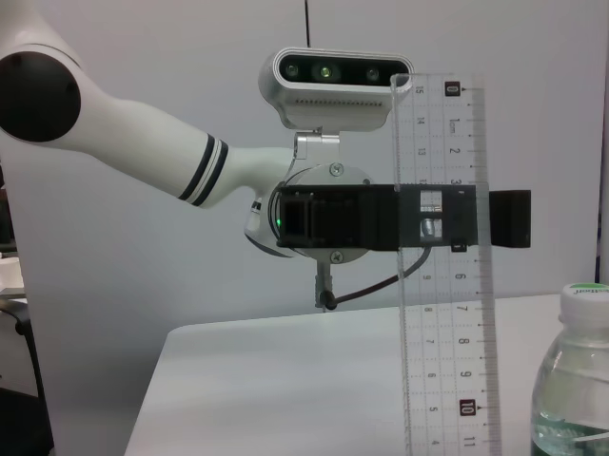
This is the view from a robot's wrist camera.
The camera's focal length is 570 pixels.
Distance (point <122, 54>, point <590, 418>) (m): 0.64
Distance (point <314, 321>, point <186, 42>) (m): 0.40
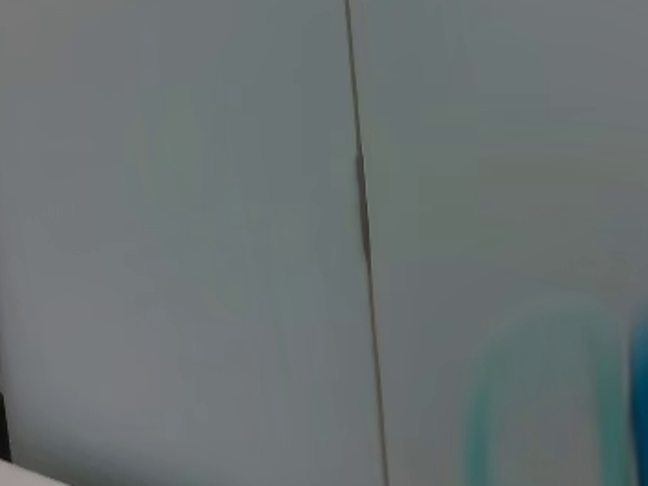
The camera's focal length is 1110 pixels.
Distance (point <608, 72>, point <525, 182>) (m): 0.06
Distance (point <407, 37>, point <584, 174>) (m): 0.10
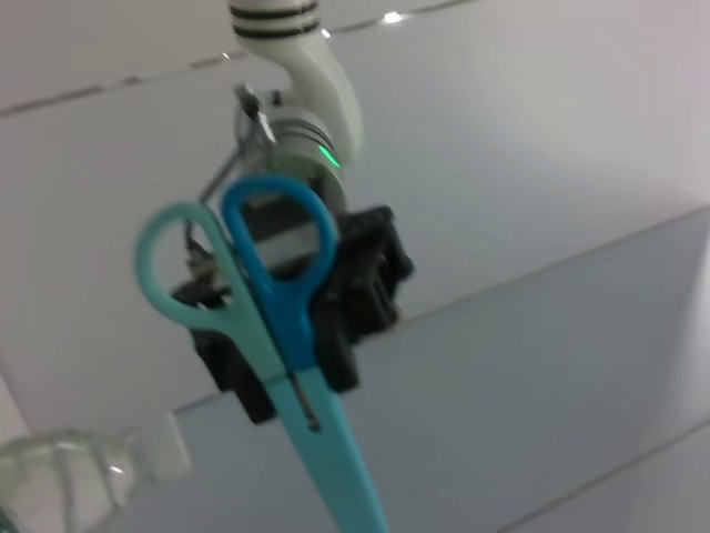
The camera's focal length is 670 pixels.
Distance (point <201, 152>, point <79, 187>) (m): 0.14
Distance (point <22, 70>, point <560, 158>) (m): 0.68
